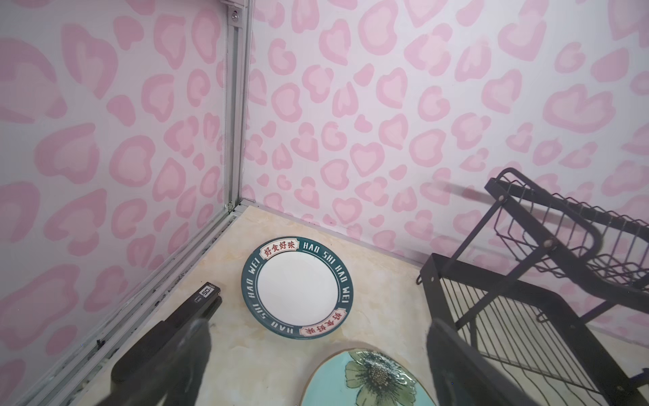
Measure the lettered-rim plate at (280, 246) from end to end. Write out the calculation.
Physical size ≈ 19.5 cm
Endpoints: (241, 287), (352, 287)
Apparent size = 352 - 241 = 111 px
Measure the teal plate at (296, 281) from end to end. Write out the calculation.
Physical size ≈ 19.5 cm
Endpoints: (241, 287), (352, 287)
Apparent size = 352 - 241 = 111 px
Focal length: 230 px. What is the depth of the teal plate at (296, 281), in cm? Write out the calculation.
Depth = focal length * physical size / apparent size = 230 * 19.5 / 111 = 40.4 cm
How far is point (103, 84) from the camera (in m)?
0.255
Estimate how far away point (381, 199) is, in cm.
52.8
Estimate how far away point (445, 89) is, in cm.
40.8
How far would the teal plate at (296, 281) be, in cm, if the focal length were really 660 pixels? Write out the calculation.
Depth = focal length * physical size / apparent size = 660 * 19.5 / 111 = 115.9 cm
